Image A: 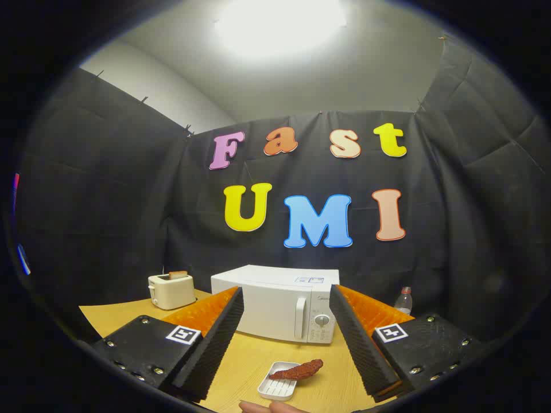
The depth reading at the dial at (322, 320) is 40.6 cm.
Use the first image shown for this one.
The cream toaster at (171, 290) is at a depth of 64.0 cm.
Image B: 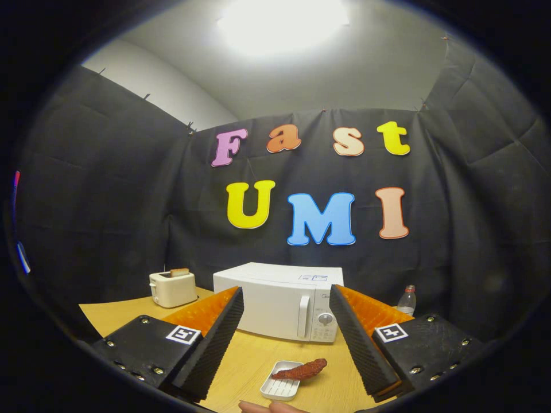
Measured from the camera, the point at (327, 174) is 97.8 cm away.
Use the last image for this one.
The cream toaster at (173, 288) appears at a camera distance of 63.8 cm.
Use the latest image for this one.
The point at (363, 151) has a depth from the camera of 94.5 cm.
